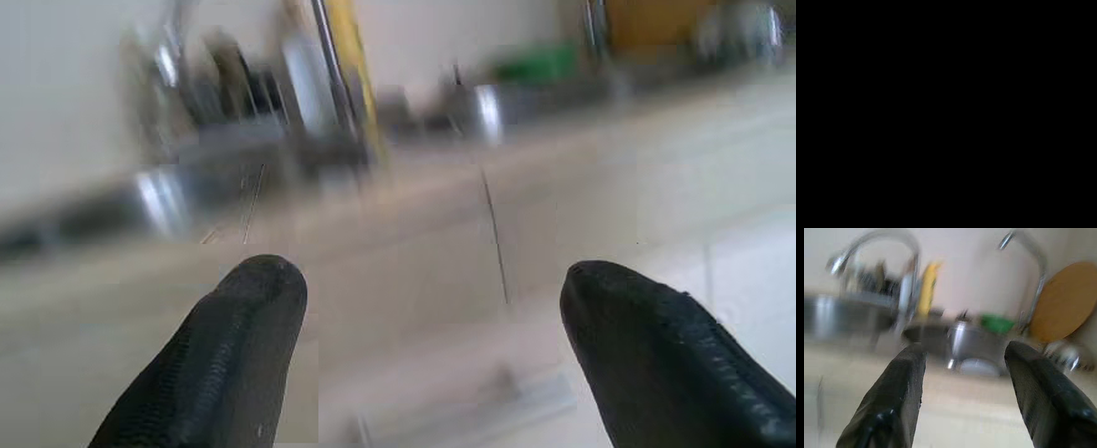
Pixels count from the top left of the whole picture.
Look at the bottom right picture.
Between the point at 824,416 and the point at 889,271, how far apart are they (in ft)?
2.021

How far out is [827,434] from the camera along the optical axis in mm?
228

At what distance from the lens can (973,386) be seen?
0.793ft

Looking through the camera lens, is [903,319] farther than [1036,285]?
No

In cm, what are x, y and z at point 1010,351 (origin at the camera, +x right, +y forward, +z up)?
(3.1, 9.5, -0.8)

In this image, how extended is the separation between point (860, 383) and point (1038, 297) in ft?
2.241

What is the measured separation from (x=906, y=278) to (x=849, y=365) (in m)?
0.501

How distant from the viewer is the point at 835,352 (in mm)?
260

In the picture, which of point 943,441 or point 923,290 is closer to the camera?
point 943,441

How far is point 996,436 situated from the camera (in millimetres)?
221

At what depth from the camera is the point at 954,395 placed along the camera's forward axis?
214mm

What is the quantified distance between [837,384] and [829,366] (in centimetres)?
3.1

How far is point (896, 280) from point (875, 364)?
1.695ft

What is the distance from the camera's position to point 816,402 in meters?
0.213

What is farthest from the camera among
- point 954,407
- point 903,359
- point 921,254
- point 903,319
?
point 921,254

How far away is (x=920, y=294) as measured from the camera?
68.7 centimetres

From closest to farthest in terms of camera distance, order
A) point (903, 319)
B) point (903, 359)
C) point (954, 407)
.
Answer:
1. point (903, 359)
2. point (954, 407)
3. point (903, 319)

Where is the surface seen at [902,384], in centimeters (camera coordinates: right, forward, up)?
(-1.6, 6.2, -1.6)

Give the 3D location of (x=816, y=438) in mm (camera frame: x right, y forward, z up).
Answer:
(-165, 231, -127)

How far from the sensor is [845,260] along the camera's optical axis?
1.648ft

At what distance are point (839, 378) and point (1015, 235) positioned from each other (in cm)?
60.5

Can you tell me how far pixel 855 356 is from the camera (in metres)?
0.263

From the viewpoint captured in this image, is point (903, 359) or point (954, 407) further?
point (954, 407)
